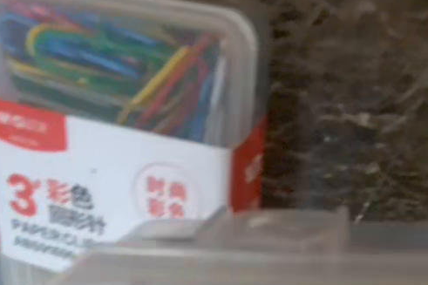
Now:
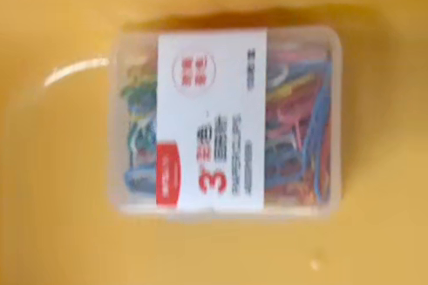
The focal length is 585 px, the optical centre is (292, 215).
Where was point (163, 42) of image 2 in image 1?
out of view
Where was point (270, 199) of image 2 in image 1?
out of view
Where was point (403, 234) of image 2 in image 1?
out of view
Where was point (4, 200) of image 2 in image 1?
out of view
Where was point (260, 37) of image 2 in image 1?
out of view
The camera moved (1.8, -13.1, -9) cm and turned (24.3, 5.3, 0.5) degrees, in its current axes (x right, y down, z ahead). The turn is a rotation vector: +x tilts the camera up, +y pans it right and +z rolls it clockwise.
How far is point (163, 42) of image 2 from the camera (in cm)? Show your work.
Match in image 1: out of view, so can't triangulate
Estimated depth ≈ 17.2 cm
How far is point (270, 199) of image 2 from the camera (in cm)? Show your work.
Match in image 1: out of view, so can't triangulate
Estimated depth ≈ 16.6 cm
